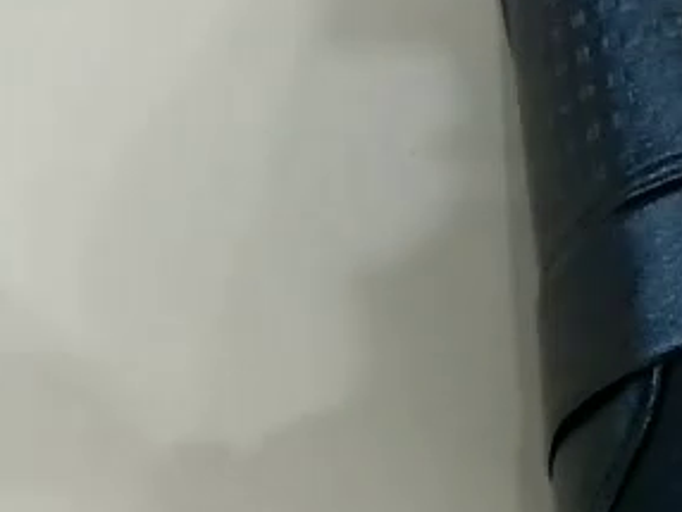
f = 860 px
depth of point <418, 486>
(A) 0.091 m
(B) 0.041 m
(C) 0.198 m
C
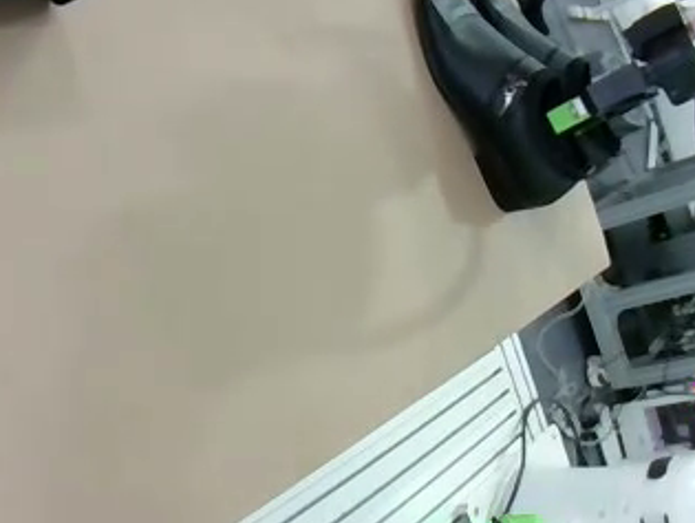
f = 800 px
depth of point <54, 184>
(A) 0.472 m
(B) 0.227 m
A
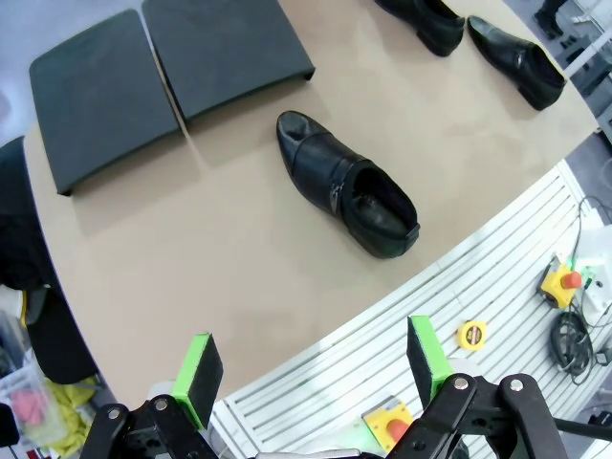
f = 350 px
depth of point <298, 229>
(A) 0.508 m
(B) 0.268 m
A
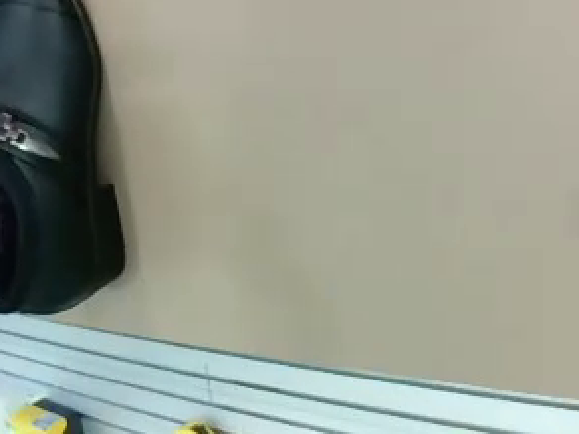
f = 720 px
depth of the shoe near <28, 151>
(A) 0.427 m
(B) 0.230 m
A
